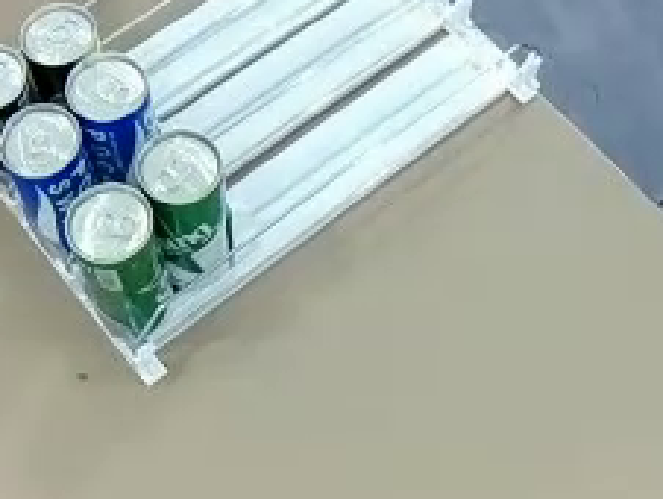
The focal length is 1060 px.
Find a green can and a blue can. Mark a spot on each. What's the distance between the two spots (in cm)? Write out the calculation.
Green can: at (107, 224), depth ~ 60.3 cm
Blue can: at (107, 92), depth ~ 63.4 cm
Offset in the image plane ~ 8.4 cm
Depth offset = 63.4 - 60.3 = 3.1 cm
Total distance = sqrt(offset in the image plane**2 + depth offset**2) = sqrt(8.4**2 + 3.1**2) = 9.0 cm
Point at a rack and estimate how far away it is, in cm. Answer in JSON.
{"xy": [330, 66], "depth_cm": 81.0}
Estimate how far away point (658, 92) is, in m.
1.890
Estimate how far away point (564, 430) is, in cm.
71.1
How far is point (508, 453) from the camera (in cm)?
70.3
